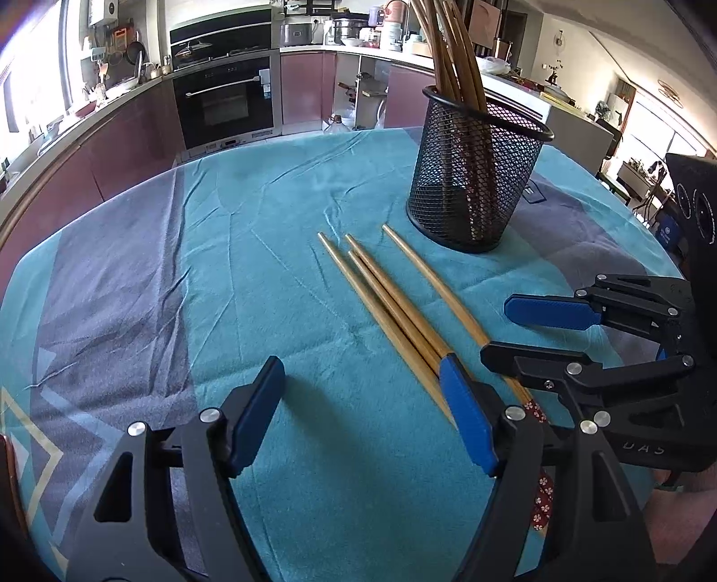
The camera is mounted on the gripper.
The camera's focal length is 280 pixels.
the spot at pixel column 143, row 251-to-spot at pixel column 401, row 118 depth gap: 93 centimeters.
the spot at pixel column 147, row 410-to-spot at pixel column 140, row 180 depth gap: 86 centimeters.
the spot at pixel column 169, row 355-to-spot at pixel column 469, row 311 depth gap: 3 centimeters.
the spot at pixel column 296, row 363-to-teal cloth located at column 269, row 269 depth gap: 3 centimeters.
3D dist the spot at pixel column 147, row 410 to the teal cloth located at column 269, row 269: 11 centimeters.
